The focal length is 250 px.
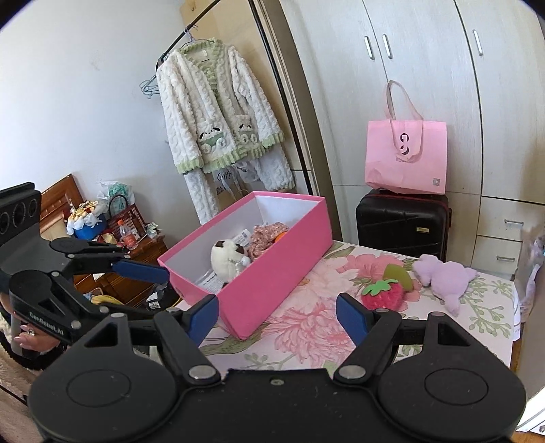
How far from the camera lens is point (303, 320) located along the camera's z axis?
1.270 feet

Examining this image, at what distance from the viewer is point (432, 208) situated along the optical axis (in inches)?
29.76

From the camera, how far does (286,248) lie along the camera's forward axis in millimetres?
414

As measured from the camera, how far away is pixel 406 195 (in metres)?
0.860

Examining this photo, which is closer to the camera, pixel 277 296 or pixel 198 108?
pixel 277 296

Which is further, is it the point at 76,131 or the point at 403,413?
the point at 76,131

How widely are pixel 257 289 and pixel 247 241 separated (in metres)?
0.216

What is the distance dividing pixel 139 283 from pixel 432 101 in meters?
1.632

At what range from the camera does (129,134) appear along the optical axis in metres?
1.299

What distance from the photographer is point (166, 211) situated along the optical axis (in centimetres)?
161.3

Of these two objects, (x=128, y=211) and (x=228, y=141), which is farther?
(x=128, y=211)

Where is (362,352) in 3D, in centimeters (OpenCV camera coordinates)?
(2.4, 3.1, 6.4)

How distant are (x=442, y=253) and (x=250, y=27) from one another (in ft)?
4.593

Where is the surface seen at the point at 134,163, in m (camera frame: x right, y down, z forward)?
(-0.904, -0.499, 1.381)

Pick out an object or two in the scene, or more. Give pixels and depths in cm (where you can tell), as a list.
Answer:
- cluttered wooden cabinet [136,258]
- fluffy cardigan [217,112]: 102.7 cm
- box [272,283]: 40.2 cm

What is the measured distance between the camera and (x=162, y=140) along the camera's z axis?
1.464 m

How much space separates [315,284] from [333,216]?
1.078m

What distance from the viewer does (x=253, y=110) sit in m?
1.128
